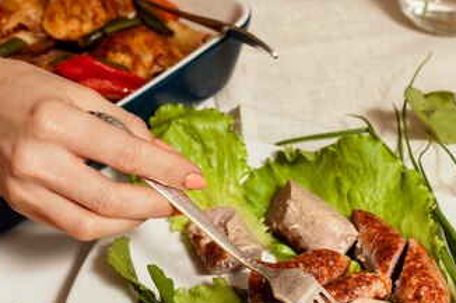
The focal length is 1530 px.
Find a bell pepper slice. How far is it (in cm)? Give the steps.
Pixel: (95, 71)
Endpoints: (55, 64), (147, 81)
Apparent size = √((147 − 55)² + (81 − 64)²) = 94 px
Actual size ≈ 5.7 cm
Depth = focal length × actual size / apparent size = 1530 × 5.7 / 94 = 92.8 cm
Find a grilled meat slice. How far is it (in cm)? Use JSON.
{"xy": [339, 295], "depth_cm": 79.6}
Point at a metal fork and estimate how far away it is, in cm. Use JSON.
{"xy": [277, 279], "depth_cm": 78.5}
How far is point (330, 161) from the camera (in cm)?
88.4
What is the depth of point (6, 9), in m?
1.000
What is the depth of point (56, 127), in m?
0.746
